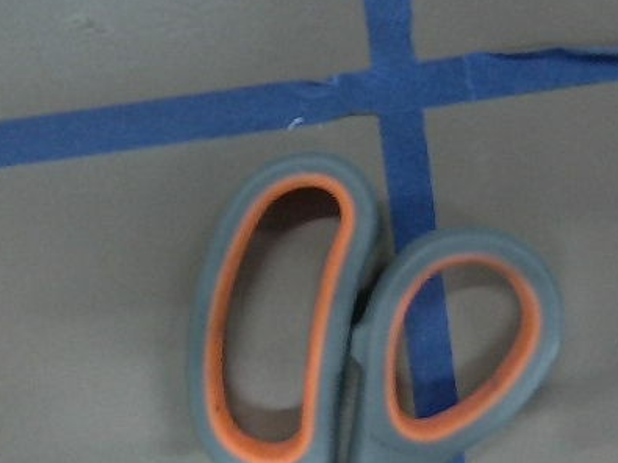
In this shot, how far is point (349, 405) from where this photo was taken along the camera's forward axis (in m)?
0.16

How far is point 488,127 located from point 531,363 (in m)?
0.05

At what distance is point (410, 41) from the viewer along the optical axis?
6.31 inches

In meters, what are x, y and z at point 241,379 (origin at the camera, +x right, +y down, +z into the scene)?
(-0.015, 0.034, 0.165)

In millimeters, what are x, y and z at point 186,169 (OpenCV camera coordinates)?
(-27, -14, 162)

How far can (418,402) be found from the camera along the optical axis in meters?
0.17

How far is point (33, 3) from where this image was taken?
0.16m

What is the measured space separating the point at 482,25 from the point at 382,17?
0.02 meters

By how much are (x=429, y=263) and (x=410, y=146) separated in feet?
0.09

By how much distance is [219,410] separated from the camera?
16.0 centimetres

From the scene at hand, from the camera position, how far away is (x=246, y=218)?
0.525 ft

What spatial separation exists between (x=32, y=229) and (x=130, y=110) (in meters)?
0.04

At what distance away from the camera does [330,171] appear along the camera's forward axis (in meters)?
0.16

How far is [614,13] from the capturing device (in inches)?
6.28

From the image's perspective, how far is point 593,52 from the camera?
159 millimetres

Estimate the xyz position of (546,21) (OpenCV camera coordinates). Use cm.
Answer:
(5.1, -4.5, 16.0)

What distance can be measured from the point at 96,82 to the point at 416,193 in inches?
2.93

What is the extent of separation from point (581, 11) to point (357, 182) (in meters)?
0.06
